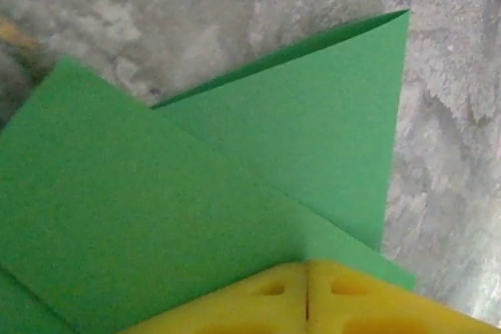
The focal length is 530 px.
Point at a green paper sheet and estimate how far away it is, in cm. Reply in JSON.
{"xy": [106, 206], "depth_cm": 6.0}
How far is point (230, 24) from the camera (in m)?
0.070
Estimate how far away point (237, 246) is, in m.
0.077
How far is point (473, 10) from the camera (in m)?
0.152
